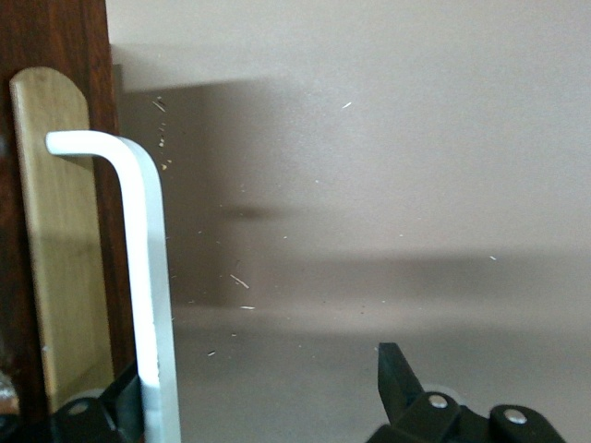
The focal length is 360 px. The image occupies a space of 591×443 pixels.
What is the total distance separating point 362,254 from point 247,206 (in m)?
0.090

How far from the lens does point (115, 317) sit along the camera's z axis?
0.506 ft

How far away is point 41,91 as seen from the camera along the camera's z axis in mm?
125

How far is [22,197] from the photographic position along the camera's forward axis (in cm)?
12.0

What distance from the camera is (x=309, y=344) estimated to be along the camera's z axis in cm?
26.9

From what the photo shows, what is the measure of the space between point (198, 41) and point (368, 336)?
9.69 inches

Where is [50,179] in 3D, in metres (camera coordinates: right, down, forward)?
(-0.088, -0.016, 0.126)

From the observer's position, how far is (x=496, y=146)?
23.2 cm

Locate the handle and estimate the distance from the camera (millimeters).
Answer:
[152,277], 117 millimeters

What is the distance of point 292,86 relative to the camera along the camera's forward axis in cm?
24.8

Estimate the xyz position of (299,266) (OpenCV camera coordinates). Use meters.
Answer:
(0.001, 0.030, 0.263)

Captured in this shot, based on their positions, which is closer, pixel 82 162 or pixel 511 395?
pixel 82 162

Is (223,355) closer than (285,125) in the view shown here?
No

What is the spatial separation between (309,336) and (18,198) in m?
0.203

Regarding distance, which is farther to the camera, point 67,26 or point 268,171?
point 268,171

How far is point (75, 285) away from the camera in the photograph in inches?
5.25

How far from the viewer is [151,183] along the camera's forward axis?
0.387 ft

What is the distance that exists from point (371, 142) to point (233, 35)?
123 mm
